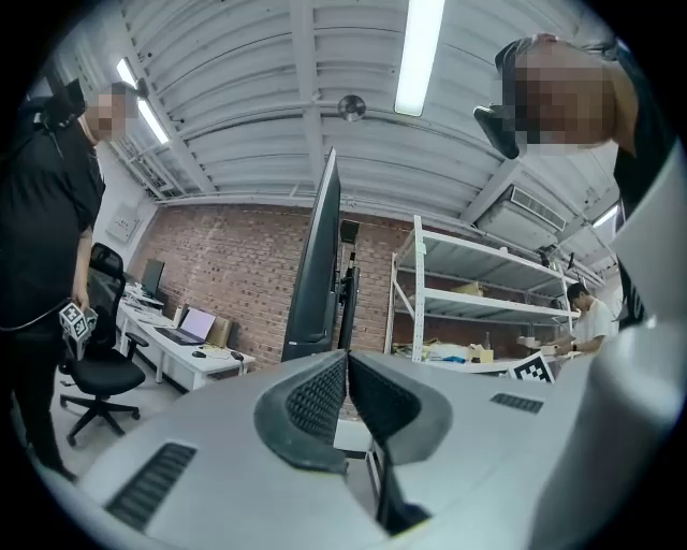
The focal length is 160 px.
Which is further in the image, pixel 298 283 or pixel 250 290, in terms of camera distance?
pixel 250 290

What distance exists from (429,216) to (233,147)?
262.6 cm

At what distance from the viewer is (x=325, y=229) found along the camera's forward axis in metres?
0.407

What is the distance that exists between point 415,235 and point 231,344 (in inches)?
76.21

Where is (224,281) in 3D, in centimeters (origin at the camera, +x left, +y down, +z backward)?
(136.9, 10.7, -160.9)

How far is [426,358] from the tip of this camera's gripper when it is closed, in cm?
94.1

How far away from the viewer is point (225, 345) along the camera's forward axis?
1.225 metres

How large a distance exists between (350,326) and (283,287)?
103.8 cm

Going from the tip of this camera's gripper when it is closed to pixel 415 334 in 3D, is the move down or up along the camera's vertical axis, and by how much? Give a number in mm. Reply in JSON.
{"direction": "down", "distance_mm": 283}

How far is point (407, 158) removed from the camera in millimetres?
1477

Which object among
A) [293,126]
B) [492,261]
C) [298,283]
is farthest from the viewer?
[293,126]

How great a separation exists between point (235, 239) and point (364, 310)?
5.846 ft

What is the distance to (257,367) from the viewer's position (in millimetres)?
1309

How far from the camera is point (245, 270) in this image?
165.7 cm

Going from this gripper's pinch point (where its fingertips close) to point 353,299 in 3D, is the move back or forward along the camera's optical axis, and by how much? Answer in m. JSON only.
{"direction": "forward", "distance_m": 0.723}

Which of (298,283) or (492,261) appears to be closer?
(298,283)

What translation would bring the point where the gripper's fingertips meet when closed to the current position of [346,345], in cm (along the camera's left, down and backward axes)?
(0.1, 30.2, -64.2)

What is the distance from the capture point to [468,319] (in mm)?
1431

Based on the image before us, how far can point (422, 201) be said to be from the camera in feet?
6.439

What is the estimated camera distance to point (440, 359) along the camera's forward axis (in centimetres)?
90.8

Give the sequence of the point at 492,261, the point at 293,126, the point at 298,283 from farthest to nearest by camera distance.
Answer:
1. the point at 293,126
2. the point at 492,261
3. the point at 298,283

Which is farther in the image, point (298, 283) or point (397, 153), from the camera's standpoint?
point (397, 153)

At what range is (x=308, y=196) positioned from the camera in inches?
74.84

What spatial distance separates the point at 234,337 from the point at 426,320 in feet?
6.313

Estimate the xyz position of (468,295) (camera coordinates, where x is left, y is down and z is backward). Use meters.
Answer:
(-0.798, 0.151, -0.893)

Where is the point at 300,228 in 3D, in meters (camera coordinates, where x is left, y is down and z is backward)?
(0.528, -0.526, -1.845)

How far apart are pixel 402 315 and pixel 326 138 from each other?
196.5 cm
